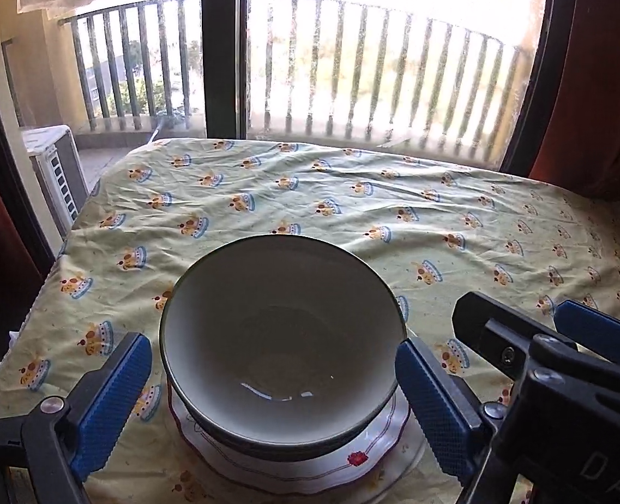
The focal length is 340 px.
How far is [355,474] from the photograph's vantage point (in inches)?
7.08

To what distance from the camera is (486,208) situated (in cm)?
52.0

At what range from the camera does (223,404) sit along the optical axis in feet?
0.48

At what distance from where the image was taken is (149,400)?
23.8 cm

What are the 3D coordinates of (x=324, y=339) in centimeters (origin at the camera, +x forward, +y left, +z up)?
(19.8, -0.9, -5.3)

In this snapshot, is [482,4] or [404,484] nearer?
[404,484]

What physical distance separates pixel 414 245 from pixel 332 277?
252 millimetres

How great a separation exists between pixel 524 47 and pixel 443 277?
70.1 centimetres

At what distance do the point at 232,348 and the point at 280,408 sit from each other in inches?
1.80

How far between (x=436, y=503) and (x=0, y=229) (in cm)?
107.1

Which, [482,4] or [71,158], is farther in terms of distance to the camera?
[71,158]

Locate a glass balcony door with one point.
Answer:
(224,0)

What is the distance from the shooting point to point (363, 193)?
50.6 centimetres

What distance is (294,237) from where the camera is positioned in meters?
0.21

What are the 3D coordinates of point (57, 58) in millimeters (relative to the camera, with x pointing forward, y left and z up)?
(1513, 1679, 1333)

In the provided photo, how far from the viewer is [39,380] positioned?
0.22m

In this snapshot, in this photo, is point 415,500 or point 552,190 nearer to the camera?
point 415,500

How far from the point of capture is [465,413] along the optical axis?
0.242ft
